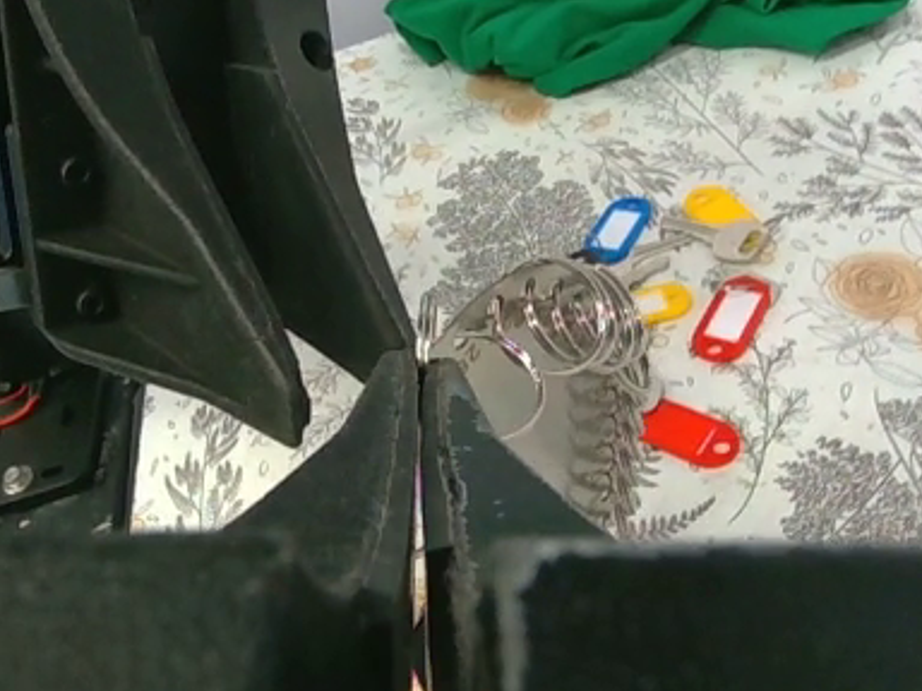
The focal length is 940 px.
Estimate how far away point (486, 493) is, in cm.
9.0
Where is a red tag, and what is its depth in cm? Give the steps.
Position in the image: (675, 430)
Edge pixels: (644, 417), (737, 454)
Apparent size = sqrt((737 - 644)^2 + (454 - 417)^2) = 100 px
Physical size ≈ 3.8 cm
Depth = focal length * physical size / apparent size = 940 * 3.8 / 100 = 35.7 cm
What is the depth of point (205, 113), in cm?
21.5
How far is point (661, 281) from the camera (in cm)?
42.5
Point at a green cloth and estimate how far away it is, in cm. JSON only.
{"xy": [565, 5], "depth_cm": 55.3}
